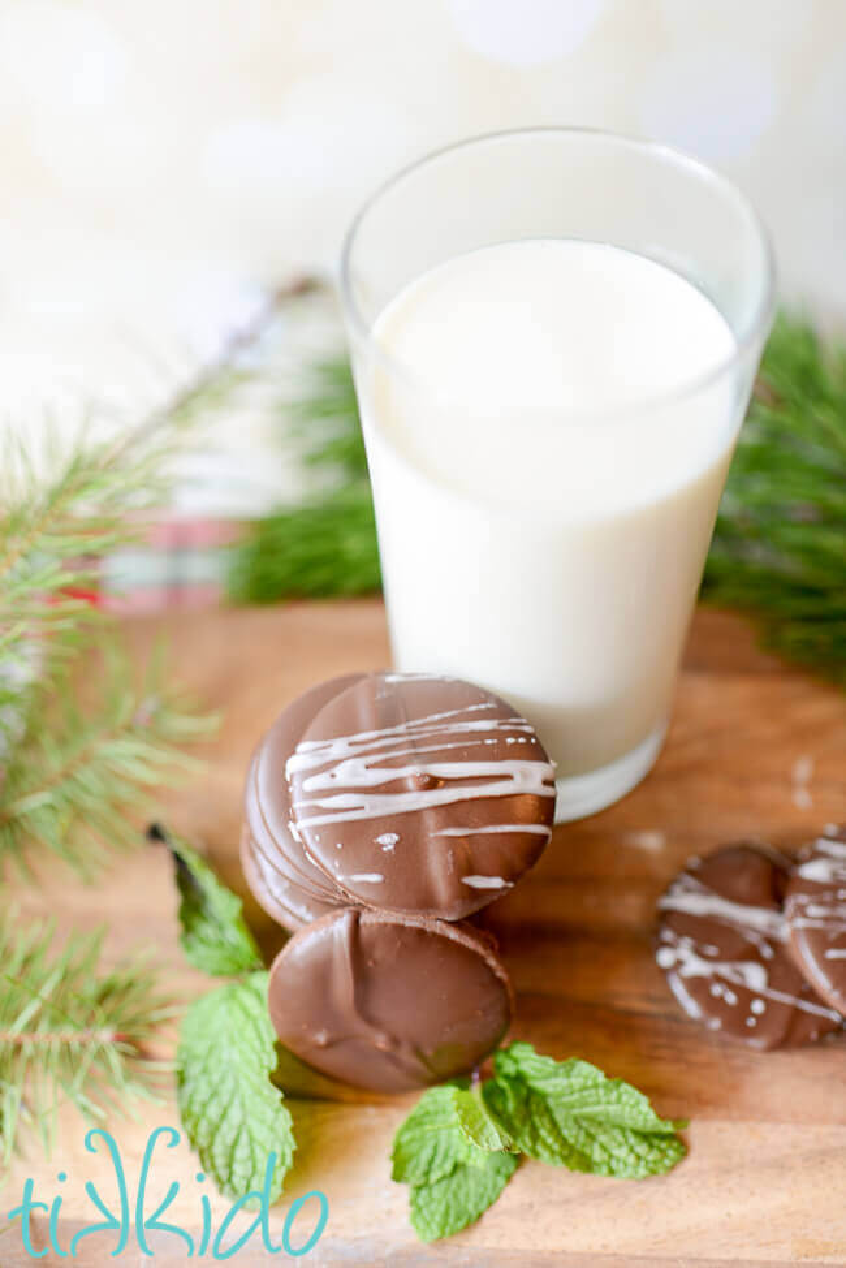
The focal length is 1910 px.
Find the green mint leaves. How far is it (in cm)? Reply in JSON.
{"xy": [227, 1039], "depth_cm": 37.0}
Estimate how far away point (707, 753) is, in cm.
42.0
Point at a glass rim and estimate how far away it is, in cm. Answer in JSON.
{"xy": [601, 136], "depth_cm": 36.0}
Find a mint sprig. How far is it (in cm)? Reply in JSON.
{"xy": [527, 1124], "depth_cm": 35.8}
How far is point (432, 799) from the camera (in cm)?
34.1
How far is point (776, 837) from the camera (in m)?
0.405
